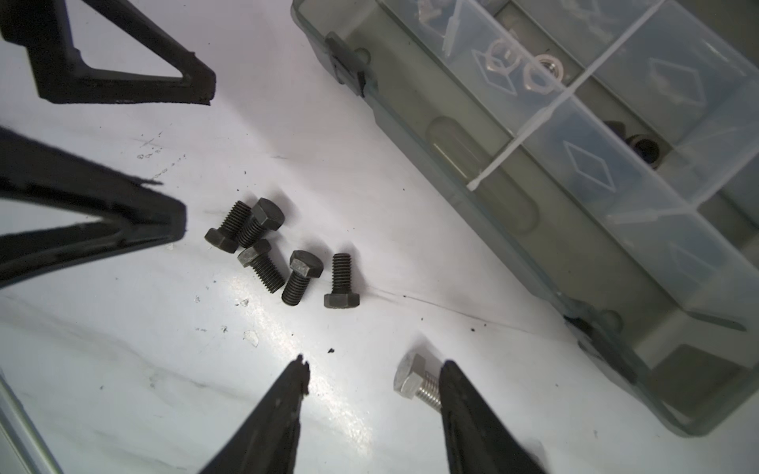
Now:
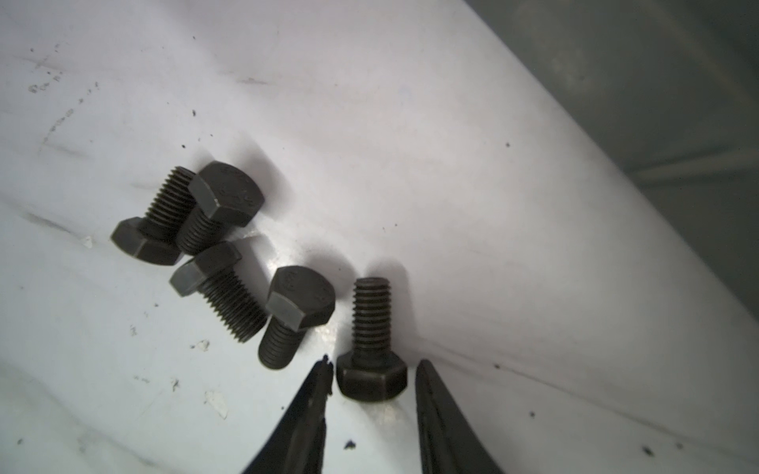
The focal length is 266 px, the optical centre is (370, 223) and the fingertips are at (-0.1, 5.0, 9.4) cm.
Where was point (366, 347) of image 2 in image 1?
[338, 287]
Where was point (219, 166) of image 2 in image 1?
[264, 199]
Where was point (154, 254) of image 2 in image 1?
[226, 246]
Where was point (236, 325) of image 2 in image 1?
[269, 283]
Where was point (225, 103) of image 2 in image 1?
[263, 168]
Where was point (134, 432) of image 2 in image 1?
[192, 366]
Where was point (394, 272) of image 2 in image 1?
[353, 251]
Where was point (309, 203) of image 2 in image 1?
[308, 219]
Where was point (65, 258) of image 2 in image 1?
[153, 258]
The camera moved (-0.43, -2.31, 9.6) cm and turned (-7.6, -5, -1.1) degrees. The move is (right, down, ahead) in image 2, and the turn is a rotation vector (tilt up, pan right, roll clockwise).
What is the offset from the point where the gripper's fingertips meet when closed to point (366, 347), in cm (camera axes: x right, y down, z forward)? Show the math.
Match in image 1: (338, 287)
Lens distortion: small
Corrected for the turn = (338, 287) rotated by (7.6, 5, 1.1) degrees = (361, 250)
Parallax in y = 250 − 347 = -97 px
Pixels from centre = 250 − 223 = 27 px
Depth = (focal length × move down − pixels from centre × move ahead) ÷ parallax = (266 × (-2.31) − 27 × 9.6) ÷ (-97) = (-614.46 − 259.2) ÷ (-97) = -873.66 ÷ (-97) = 9.0 cm
Right of the camera ≈ -0.1 cm
Down from the camera ≈ 3.9 cm
Offset = (right, down, depth) − fingertips = (-0.1, 3.9, 9.0) − (-0.1, 5.0, 9.4) = (0.0, -1.1, -0.4) cm
Is that point where the fingertips would close? maybe
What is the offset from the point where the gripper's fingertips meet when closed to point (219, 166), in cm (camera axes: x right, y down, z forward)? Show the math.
Match in image 1: (264, 199)
Lens distortion: small
Corrected for the turn = (264, 199) rotated by (7.6, 5, 1.1) degrees = (289, 162)
Parallax in x = 289 − 219 = 70 px
Pixels from centre = 289 − 370 = -81 px
Depth = (focal length × move right − pixels from centre × move ahead) ÷ parallax = (266 × (-0.43) − (-81) × 9.6) ÷ 70 = (-114.38 − (-777.6)) ÷ 70 = 663.22 ÷ 70 = 9.5 cm
Right of the camera = (x − centre x) × depth ÷ focal length = (219 − 370) × 9.5 ÷ 266 = -5.4 cm
Down from the camera = (y − centre y) × depth ÷ focal length = (166 − 223) × 9.5 ÷ 266 = -2.0 cm
Offset = (right, down, depth) − fingertips = (-5.4, -2.0, 9.5) − (-0.1, 5.0, 9.4) = (-5.3, -7.0, 0.1) cm
Is that point where the fingertips would close? no
